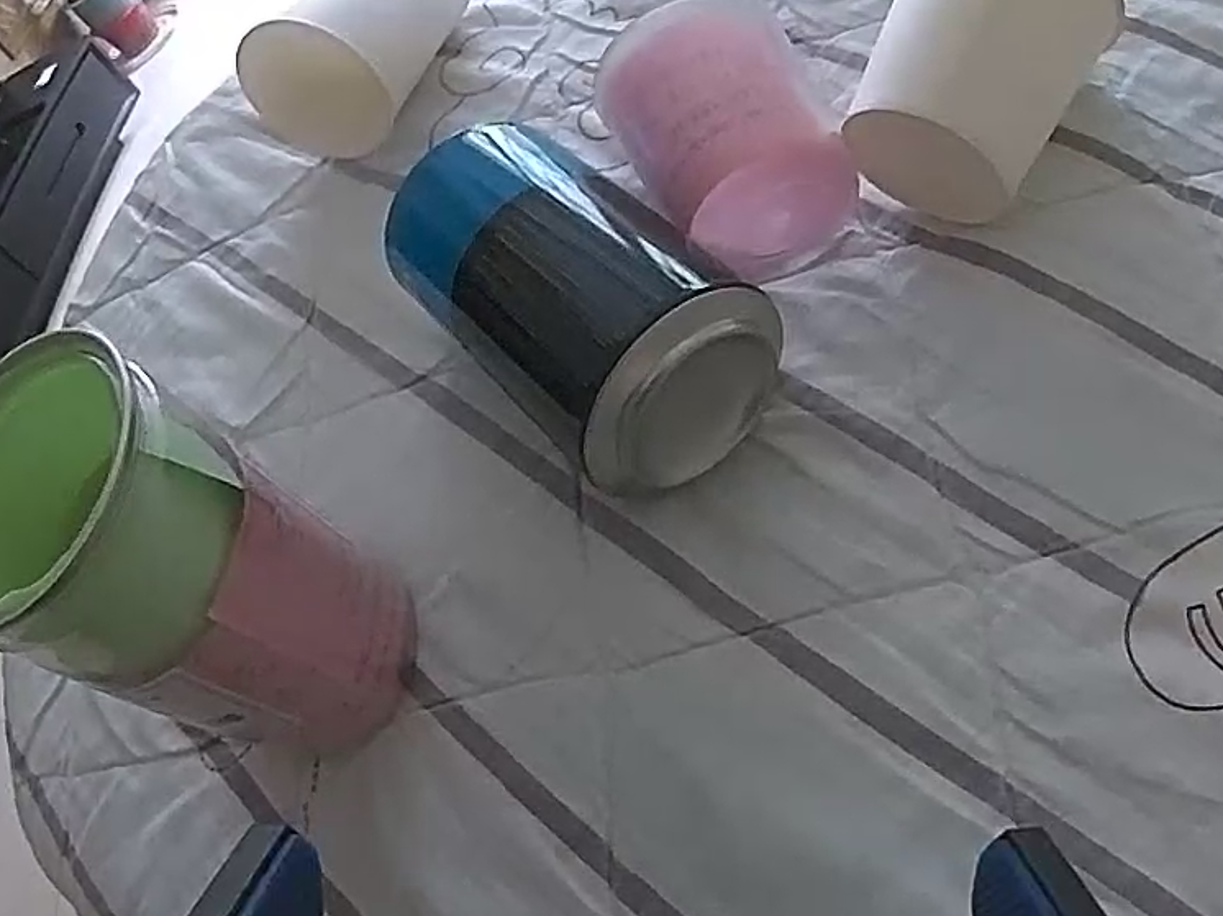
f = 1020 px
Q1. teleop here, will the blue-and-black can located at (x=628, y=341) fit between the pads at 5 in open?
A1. Yes

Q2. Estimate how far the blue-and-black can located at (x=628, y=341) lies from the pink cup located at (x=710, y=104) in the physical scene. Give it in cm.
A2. 8.7 cm

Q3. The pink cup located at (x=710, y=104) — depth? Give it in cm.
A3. 25.8 cm

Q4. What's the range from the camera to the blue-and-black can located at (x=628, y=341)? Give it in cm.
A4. 22.6 cm

